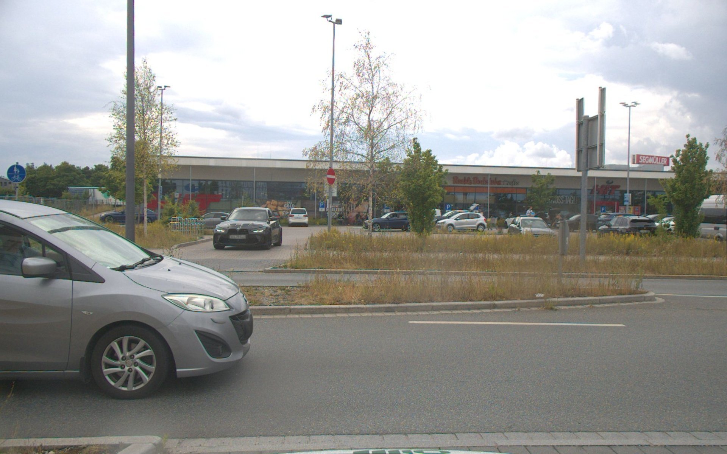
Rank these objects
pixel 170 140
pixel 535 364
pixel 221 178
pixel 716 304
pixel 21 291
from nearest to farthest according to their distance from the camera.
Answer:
pixel 21 291
pixel 535 364
pixel 716 304
pixel 170 140
pixel 221 178

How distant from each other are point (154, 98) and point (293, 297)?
16.6 meters

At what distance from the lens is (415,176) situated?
2923cm

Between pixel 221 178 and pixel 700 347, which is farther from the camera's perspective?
pixel 221 178

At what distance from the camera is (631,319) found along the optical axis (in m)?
8.97

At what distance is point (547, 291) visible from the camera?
33.5 ft

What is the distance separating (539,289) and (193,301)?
647cm

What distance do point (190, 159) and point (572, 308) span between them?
57017mm

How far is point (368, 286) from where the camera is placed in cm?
970

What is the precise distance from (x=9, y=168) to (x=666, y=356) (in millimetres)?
20730

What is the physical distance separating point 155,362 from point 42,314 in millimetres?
971

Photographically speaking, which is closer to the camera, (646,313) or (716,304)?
(646,313)

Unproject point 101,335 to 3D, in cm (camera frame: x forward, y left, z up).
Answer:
(504, 221, -88)

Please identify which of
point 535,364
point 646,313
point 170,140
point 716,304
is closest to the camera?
point 535,364

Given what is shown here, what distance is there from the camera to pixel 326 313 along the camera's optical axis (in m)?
8.80

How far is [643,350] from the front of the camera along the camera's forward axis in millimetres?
7157

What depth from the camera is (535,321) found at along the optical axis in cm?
856

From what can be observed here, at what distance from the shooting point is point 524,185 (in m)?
73.1

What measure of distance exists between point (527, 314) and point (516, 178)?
65.9 m

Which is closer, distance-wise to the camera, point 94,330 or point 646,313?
point 94,330

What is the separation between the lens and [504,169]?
67.9 m

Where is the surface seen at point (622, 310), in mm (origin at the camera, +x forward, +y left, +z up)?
(9708, -4012, -1314)

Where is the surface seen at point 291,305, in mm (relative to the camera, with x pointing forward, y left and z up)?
(9032, 1150, -1158)
